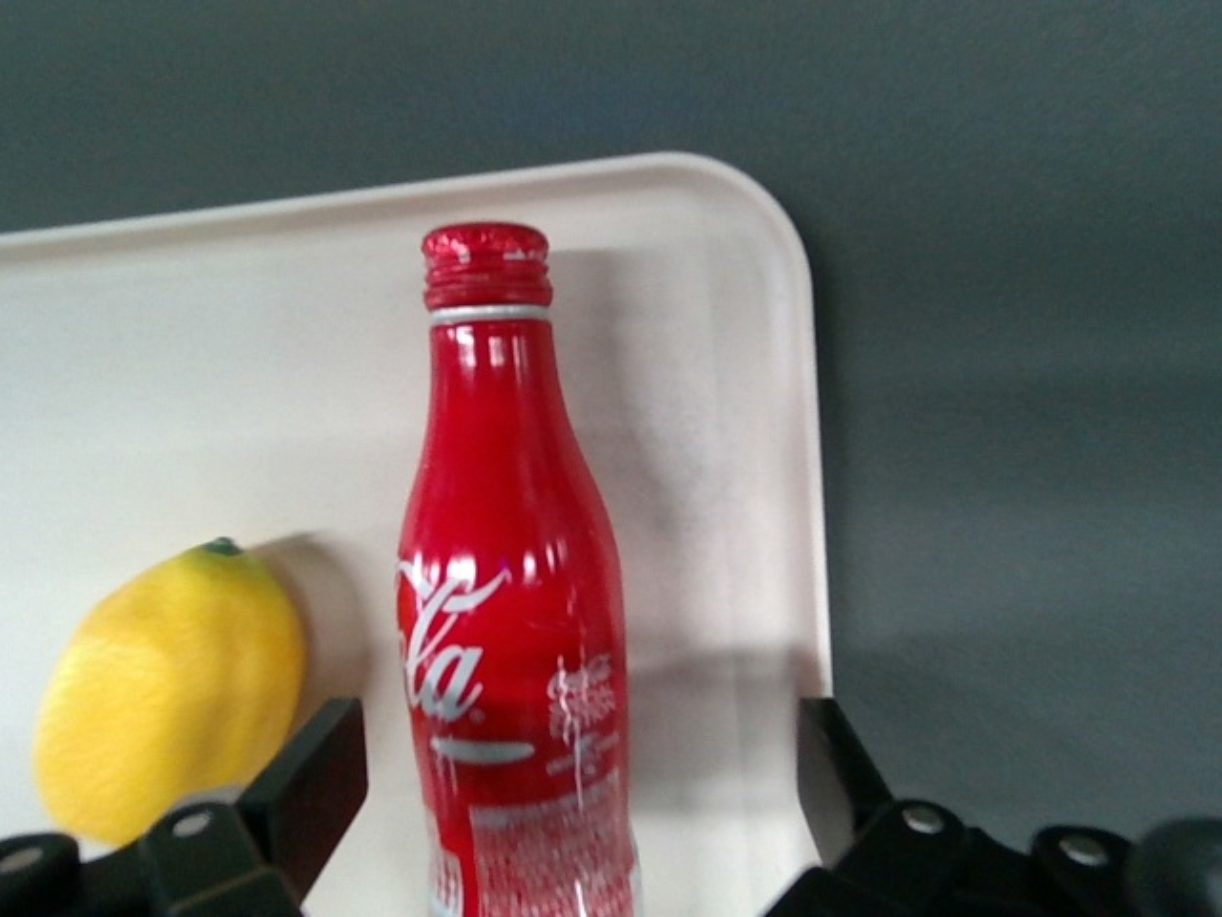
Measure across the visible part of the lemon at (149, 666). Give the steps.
Actual size ≈ 5.3 cm
Opposite edges: (113, 593), (210, 787)
Size in the image = sqrt((210 - 113)^2 + (787 - 593)^2) = 217 px
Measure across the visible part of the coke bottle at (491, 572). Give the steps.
Actual size ≈ 4.7 cm
Opposite edges: (398, 577), (617, 566)
Size in the image = sqrt((617 - 398)^2 + (577 - 566)^2) = 219 px
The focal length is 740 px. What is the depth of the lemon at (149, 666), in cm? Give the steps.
Depth = focal length * actual size / size in the image = 740 * 5.3 / 217 = 18.1 cm
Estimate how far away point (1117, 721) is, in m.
0.190
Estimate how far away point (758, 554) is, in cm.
19.4
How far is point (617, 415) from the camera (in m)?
0.195
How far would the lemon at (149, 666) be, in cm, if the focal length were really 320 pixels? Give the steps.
Depth = focal length * actual size / size in the image = 320 * 5.3 / 217 = 7.8 cm
